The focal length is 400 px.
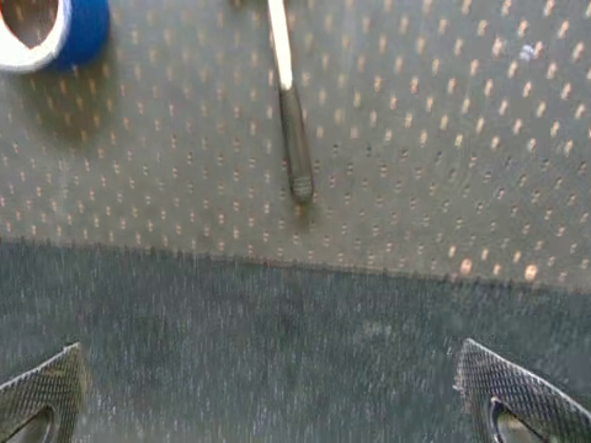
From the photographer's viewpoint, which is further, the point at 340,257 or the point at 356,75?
the point at 340,257

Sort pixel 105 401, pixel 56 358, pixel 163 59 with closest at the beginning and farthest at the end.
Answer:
pixel 56 358
pixel 105 401
pixel 163 59

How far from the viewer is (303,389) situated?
0.25 m

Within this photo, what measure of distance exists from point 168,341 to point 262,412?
0.09 m

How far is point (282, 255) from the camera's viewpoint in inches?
13.74

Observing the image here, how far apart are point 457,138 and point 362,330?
154 mm

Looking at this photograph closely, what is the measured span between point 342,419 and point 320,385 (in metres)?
0.02

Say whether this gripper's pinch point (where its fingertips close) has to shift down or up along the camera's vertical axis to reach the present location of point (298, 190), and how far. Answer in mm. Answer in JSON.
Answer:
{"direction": "up", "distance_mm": 56}

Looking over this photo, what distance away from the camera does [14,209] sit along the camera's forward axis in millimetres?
357

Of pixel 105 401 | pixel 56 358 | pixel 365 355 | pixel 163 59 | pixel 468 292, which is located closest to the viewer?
pixel 56 358

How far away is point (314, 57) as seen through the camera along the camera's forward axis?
0.28m

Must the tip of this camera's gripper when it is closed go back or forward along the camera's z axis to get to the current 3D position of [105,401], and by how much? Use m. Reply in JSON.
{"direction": "forward", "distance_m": 0.136}

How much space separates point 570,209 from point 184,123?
0.983 feet

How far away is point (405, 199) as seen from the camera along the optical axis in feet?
1.05

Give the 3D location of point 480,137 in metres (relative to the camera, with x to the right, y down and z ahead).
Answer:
(0.132, -0.060, 0.295)

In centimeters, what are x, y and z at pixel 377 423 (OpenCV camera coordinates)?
(4.7, 11.6, 23.2)

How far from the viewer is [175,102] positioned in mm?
306

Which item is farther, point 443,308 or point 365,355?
point 443,308

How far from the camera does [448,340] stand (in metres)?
0.29

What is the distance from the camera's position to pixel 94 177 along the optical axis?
13.29 inches

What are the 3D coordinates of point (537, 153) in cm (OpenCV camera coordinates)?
(17.2, -4.9, 29.6)

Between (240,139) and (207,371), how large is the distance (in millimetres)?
170

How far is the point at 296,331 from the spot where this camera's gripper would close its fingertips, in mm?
195

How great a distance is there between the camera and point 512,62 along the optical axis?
27.4 centimetres

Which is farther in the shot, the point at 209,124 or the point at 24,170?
the point at 24,170

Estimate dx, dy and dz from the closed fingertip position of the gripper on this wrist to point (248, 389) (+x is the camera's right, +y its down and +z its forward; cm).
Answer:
(-2.4, 7.3, 14.8)

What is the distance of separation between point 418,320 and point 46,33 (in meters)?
0.35
